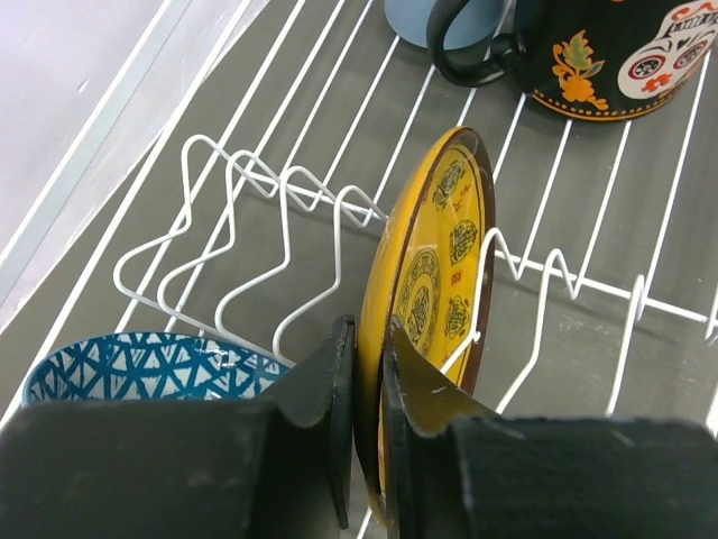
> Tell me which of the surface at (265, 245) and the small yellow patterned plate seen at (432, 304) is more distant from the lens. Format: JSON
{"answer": "surface at (265, 245)"}
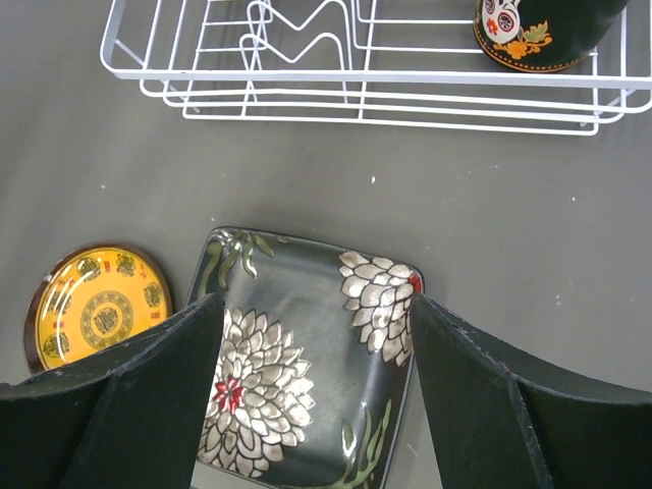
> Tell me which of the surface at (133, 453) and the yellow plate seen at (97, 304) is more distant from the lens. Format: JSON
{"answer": "yellow plate seen at (97, 304)"}
